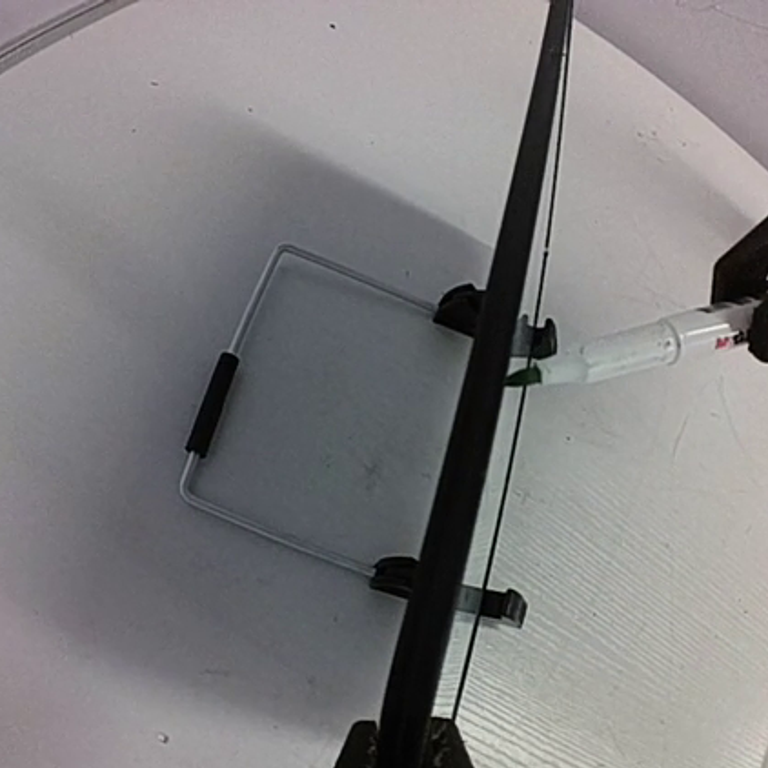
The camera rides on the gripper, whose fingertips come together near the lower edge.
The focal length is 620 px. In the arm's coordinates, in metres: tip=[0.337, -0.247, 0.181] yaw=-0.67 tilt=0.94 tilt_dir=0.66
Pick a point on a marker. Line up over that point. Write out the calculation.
Marker: pixel (712, 328)
Where the gripper would land: (283, 715)
Gap right in the picture ≈ 0.056 m
Gap up in the picture ≈ 0.075 m
Picture right, in the arm's axes = (cos(yaw), sin(yaw)) = (cos(-0.67), sin(-0.67)) = (0.784, -0.621)
Picture up, in the arm's axes = (-sin(yaw), cos(yaw)) = (0.621, 0.784)
Move = gap right × picture right + gap up × picture up = 0.056 × (0.784, -0.621) + 0.075 × (0.621, 0.784) = (0.090, 0.024) m
Target = tip + move = (0.337, -0.247) + (0.090, 0.024) = (0.427, -0.223) m
Length of the move = √(0.090² + 0.024²) = 0.093 m
Lined up already (within 0.02 m)? 0.093 ≥ 0.02, so no
